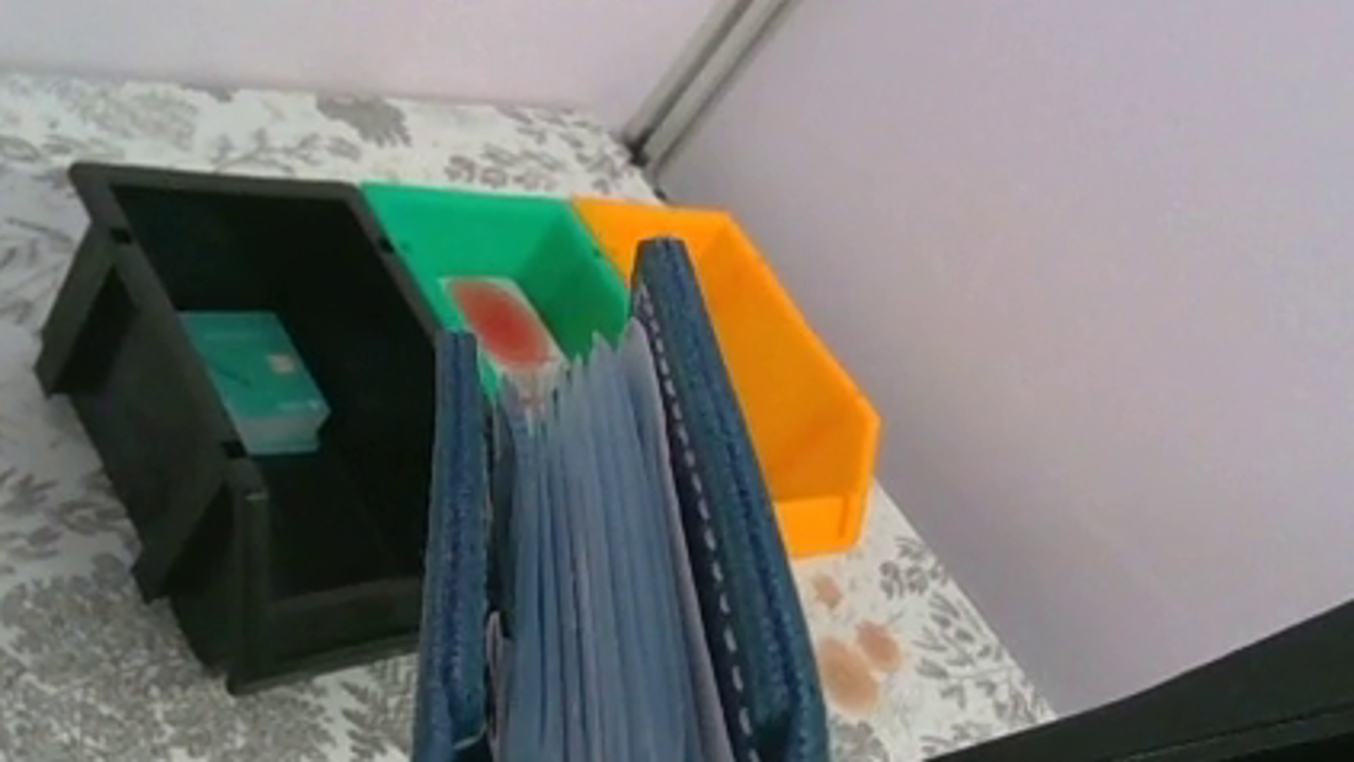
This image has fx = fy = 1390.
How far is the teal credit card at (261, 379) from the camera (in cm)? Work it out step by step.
Actual size ≈ 6.4 cm
Endpoints: (226, 311), (300, 453)
Apparent size = √((300 − 226)² + (453 − 311)²) = 160 px
Distance = focal length × actual size ÷ apparent size = 1390 × 6.4 ÷ 160 = 55.6 cm
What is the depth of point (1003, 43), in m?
0.78
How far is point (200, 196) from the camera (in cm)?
49.3
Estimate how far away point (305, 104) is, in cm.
70.5
